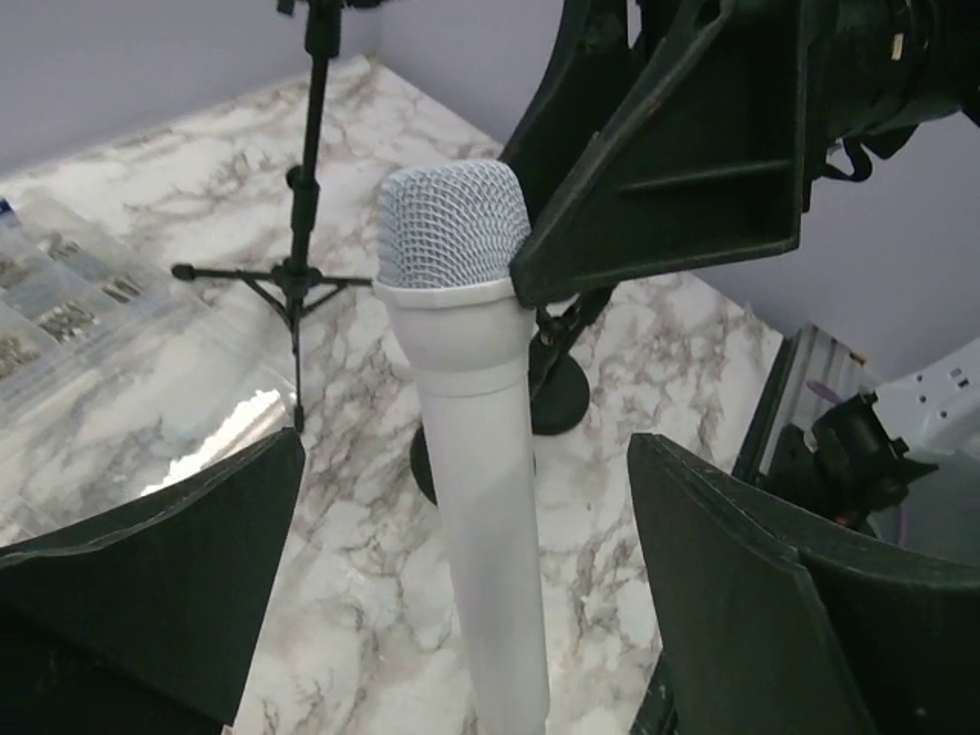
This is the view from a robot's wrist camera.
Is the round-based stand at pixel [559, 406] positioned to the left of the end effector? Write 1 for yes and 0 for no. 0
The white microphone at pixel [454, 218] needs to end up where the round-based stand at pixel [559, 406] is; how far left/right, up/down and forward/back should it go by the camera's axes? 0.072 m right, 0.069 m down, 0.422 m forward
